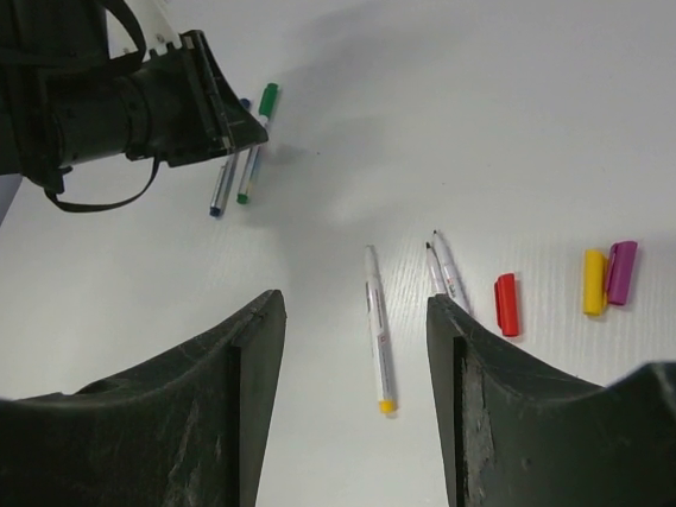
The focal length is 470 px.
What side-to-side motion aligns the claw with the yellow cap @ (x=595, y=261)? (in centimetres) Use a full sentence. Relative to the jaws, the side-to-side position of the yellow cap @ (x=595, y=261) is 14.5 cm right.
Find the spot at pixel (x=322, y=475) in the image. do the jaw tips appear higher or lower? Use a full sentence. The jaw tips are higher in the image.
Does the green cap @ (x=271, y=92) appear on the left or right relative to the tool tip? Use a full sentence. In the photo, the green cap @ (x=271, y=92) is found to the left of the gripper.
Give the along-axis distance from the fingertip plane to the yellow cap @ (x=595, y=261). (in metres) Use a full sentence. The approach-axis offset between the TCP and the yellow cap @ (x=595, y=261) is 0.100 m.
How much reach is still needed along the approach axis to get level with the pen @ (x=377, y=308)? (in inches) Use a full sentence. For the fingertips to be even with the pen @ (x=377, y=308), the arm must advance 4.2 in.
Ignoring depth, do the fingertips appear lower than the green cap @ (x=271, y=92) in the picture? Yes.
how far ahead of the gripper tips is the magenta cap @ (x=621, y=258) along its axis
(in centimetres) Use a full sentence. The fingertips would draw level with the magenta cap @ (x=621, y=258) after a forward move of 9.8 cm.
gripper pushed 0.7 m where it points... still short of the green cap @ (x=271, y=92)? no
